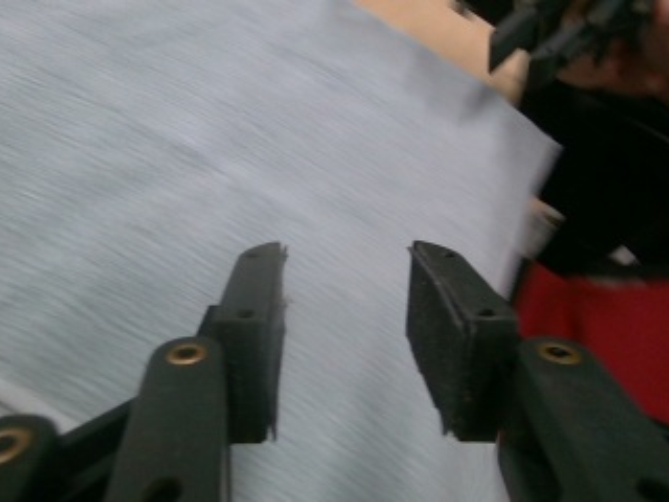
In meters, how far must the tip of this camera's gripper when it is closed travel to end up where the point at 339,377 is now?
0.086

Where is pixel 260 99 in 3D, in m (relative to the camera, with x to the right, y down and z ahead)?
(-0.043, -0.088, 0.261)

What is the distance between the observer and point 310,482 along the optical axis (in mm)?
157

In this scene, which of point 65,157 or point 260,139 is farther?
point 260,139

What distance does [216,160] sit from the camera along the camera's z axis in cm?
21.8

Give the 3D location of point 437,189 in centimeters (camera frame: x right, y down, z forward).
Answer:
(6.6, -4.0, 29.9)

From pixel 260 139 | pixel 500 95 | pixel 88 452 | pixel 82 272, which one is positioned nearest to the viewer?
pixel 88 452

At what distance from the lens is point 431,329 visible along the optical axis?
8.9cm

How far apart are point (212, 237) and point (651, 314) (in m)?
0.312

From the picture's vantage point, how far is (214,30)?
28.2 centimetres

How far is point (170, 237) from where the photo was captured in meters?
0.182

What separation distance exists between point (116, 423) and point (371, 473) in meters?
0.129

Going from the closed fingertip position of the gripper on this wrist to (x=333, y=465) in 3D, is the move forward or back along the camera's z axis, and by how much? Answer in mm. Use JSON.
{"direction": "forward", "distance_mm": 51}

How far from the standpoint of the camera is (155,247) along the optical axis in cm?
17.7

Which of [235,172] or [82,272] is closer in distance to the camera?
[82,272]

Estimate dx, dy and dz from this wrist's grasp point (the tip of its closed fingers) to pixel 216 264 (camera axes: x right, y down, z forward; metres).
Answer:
(-0.051, -0.002, 0.074)

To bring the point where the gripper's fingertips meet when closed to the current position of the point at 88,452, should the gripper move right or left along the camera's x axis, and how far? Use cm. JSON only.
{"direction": "left", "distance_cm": 3.6}

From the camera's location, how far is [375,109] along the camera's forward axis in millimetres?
318

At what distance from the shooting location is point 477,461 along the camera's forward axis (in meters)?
0.198

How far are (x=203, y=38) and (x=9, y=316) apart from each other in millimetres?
203

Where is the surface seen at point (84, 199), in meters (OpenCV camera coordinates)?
(-0.101, -0.021, 0.175)

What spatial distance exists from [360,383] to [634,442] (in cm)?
14.0

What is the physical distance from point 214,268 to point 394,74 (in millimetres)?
241

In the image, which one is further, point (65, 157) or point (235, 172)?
point (235, 172)

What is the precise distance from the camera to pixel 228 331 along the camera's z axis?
73 mm

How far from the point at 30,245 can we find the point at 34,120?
6.7cm

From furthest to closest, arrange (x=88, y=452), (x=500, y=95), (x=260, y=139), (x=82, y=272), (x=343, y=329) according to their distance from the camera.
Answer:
(x=500, y=95), (x=260, y=139), (x=343, y=329), (x=82, y=272), (x=88, y=452)
